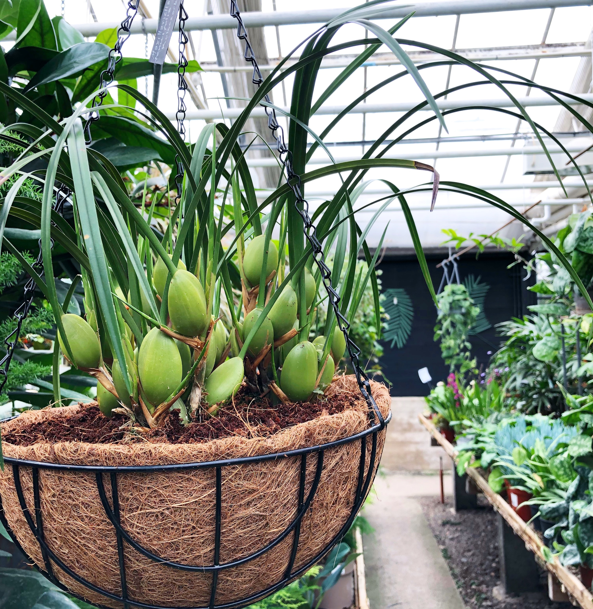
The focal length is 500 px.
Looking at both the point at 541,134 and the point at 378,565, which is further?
the point at 541,134

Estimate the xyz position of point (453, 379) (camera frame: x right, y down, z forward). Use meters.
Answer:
(1.36, 0.65, 4.31)

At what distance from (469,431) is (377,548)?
99cm

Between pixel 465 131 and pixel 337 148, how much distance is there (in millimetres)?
1421

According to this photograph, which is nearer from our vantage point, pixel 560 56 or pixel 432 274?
pixel 560 56

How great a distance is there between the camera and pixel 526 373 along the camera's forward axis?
315 cm

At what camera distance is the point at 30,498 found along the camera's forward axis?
0.39 metres

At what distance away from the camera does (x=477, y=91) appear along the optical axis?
4359 millimetres

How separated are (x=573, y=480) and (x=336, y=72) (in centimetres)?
461

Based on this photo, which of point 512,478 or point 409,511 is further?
point 409,511

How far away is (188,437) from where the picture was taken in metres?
0.40

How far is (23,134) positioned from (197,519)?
2.48 ft

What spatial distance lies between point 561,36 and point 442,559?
14.6ft

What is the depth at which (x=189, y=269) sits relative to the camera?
442 millimetres

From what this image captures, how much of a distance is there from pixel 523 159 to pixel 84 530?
13.1 feet

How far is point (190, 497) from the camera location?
35 centimetres

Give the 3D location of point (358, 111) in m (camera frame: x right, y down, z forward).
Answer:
(0.25, -0.77, 1.99)

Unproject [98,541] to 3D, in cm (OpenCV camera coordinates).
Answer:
(-15, 18, 37)

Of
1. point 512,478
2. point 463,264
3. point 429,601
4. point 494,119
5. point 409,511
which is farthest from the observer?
point 463,264

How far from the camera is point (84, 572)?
392 millimetres

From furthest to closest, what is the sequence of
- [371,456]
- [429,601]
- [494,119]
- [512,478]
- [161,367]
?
[494,119] > [429,601] > [512,478] > [371,456] > [161,367]

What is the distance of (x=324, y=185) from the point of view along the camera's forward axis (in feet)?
18.6

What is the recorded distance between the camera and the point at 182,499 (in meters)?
0.35
